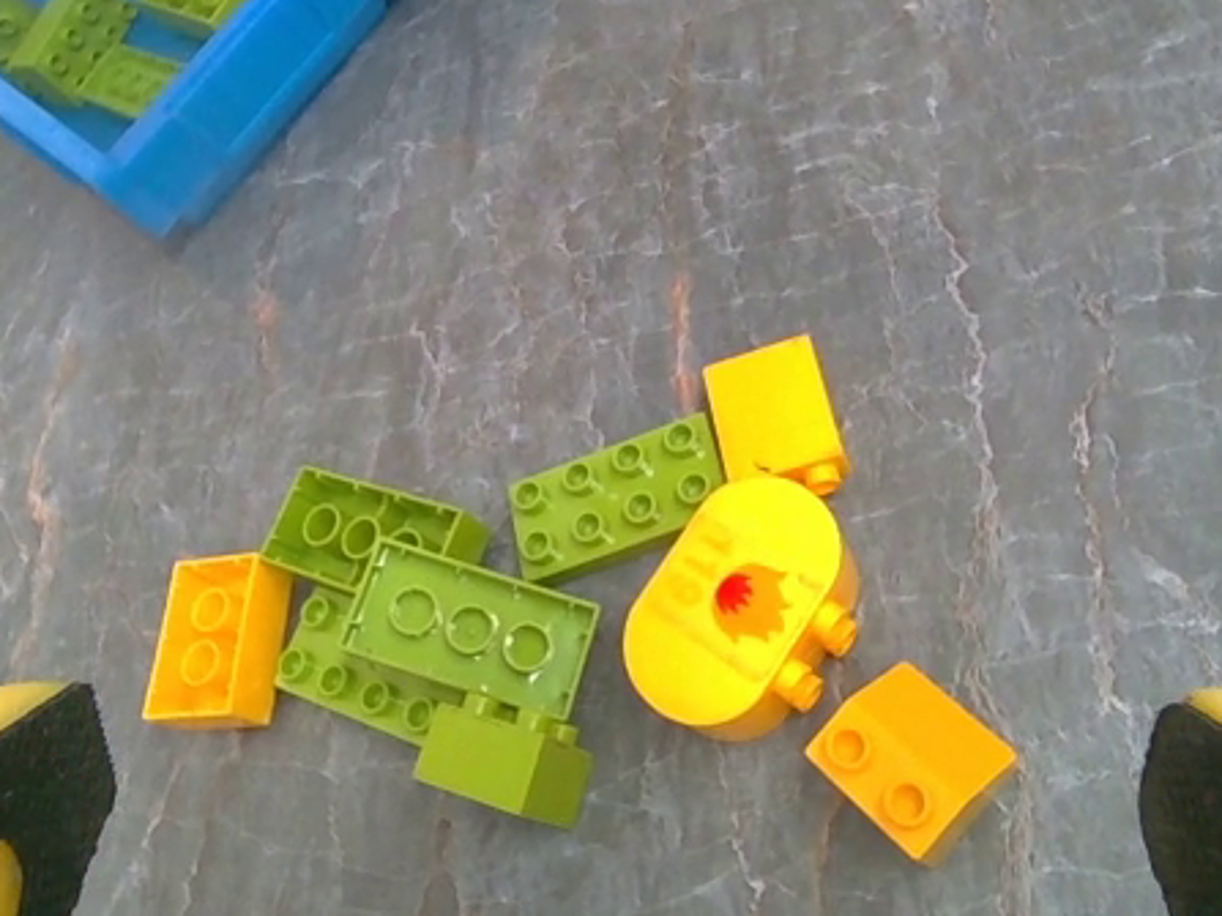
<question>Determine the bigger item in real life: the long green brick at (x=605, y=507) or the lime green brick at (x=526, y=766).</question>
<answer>The long green brick</answer>
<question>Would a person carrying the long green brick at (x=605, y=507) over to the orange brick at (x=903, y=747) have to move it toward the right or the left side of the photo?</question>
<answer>Right</answer>
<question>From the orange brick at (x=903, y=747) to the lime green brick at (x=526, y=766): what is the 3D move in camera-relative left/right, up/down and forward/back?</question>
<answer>8.3 centimeters to the left / 1.4 centimeters down / 2.5 centimeters forward</answer>
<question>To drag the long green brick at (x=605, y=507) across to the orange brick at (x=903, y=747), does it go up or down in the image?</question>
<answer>Down</answer>
